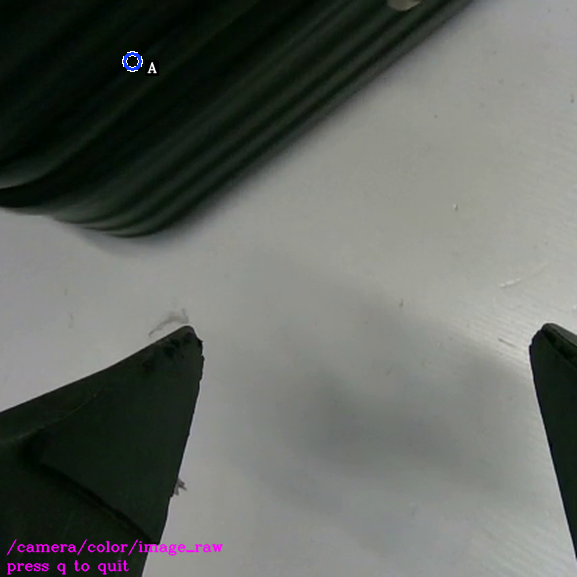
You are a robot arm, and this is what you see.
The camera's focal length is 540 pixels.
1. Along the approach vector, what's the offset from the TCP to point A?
116 millimeters
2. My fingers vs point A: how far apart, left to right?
87 millimeters left
